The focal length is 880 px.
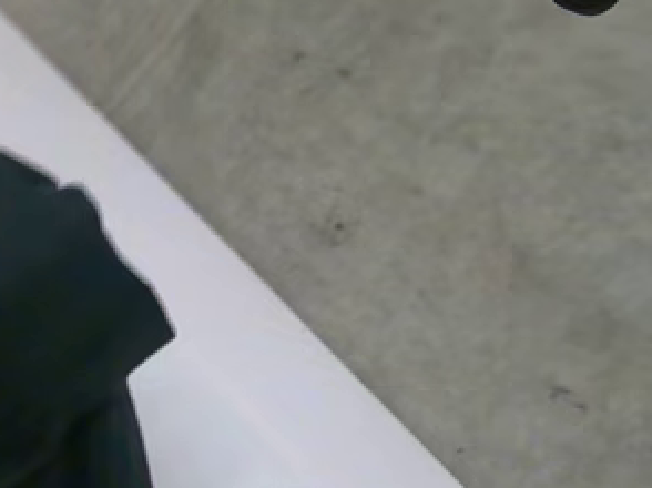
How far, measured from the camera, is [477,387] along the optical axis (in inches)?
27.11

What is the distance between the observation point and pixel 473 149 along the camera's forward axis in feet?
2.15

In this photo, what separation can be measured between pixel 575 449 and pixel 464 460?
0.08 metres

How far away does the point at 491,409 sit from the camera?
689 mm

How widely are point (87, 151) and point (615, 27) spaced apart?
39.8cm

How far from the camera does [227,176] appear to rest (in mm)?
714

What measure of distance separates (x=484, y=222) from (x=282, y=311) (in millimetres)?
173

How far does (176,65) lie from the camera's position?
708 millimetres

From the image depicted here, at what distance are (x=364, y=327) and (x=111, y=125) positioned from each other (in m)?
0.27

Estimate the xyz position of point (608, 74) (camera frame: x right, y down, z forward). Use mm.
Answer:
(191, -117, 618)

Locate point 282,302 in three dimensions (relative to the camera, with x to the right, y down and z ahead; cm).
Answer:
(-3.7, 4.7, 71.5)

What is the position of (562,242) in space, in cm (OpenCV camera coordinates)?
(16.6, -0.2, 64.9)

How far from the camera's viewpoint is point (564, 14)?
61.8 centimetres

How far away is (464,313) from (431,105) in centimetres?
15.9

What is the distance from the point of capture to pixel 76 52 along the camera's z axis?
0.73m

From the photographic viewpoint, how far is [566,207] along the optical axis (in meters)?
0.64

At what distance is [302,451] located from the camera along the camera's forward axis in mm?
622

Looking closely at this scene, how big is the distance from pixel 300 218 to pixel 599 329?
23.5 cm
